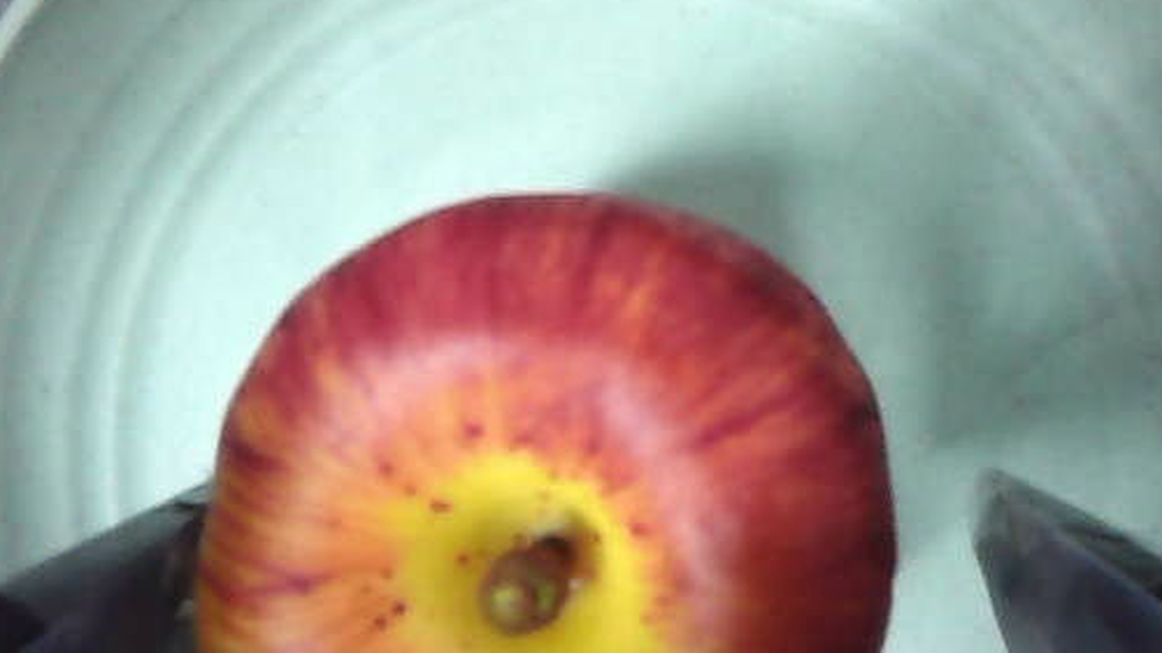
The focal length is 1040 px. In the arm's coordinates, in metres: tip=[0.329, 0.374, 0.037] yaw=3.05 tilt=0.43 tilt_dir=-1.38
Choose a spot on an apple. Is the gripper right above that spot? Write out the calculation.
Apple: pixel (547, 530)
Going straight down, the gripper lands at: (619, 499)
Offset right in the picture ~ 0.000 m
Offset up in the picture ~ 0.004 m
Picture right, in the arm's axes = (cos(yaw), sin(yaw)) = (cos(3.05), sin(3.05)) = (-0.996, 0.091)
Picture up, in the arm's axes = (-sin(yaw), cos(yaw)) = (-0.091, -0.996)
Move = offset right * picture right + offset up * picture up = 0.000 * (-0.996, 0.091) + 0.004 * (-0.091, -0.996) = (0.000, -0.004) m
Goal = tip + move = (0.329, 0.374) + (0.000, -0.004) = (0.329, 0.370) m
Distance to move = sqrt(0.000**2 + (-0.004)**2) = 0.004 m
Lined up (within 0.02 m)? 0.004 < 0.02, so yes
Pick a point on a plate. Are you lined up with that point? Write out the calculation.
Plate: pixel (858, 3)
Going straight down, the gripper lands at: (619, 499)
Offset right in the picture ~ 0.030 m
Offset up in the picture ~ 0.065 m
Picture right, in the arm's axes = (cos(yaw), sin(yaw)) = (cos(3.05), sin(3.05)) = (-0.996, 0.091)
Picture up, in the arm's axes = (-sin(yaw), cos(yaw)) = (-0.091, -0.996)
Move = offset right * picture right + offset up * picture up = 0.030 * (-0.996, 0.091) + 0.065 * (-0.091, -0.996) = (-0.036, -0.062) m
Goal = tip + move = (0.329, 0.374) + (-0.036, -0.062) = (0.293, 0.312) m
Distance to move = sqrt((-0.036)**2 + (-0.062)**2) = 0.072 m
Lined up (within 0.02 m)? 0.072 >= 0.02, so no
